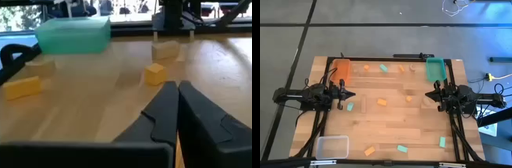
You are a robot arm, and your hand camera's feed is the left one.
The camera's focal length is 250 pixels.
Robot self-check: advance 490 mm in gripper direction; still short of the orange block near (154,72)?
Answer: no
